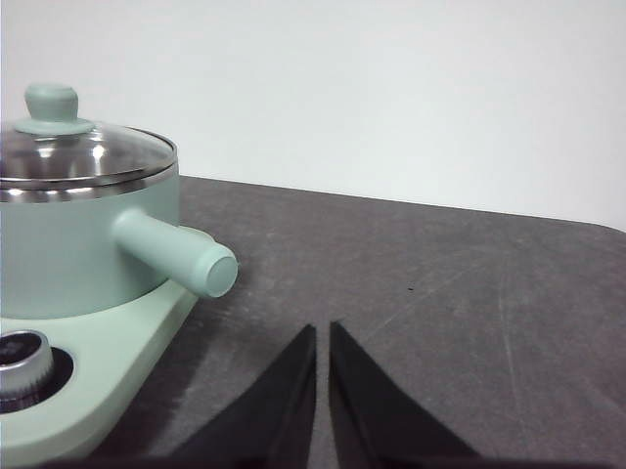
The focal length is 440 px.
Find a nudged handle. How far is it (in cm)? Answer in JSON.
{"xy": [183, 253], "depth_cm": 24.8}
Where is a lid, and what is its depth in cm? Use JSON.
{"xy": [53, 150], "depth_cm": 27.8}
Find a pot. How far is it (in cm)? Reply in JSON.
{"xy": [94, 238], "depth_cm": 27.2}
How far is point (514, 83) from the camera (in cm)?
63.3
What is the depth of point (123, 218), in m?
0.278
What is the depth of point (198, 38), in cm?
65.4
